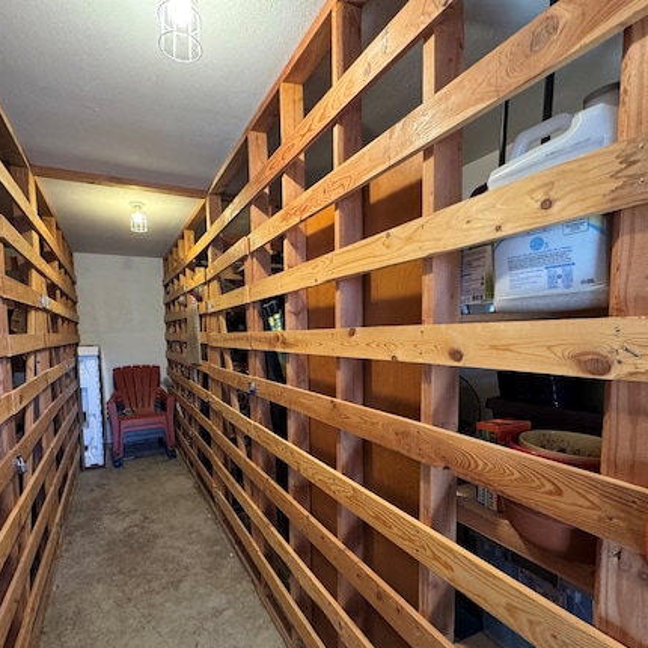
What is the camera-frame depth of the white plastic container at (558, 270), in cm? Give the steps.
Edges: (493, 264), (608, 264)
Physical size across the view ≈ 21.1 cm
Apparent size = 608 - 493 = 115 px
Focal length ≈ 410 px
Depth = focal length * physical size / apparent size = 410 * 21.1 / 115 = 75.2 cm
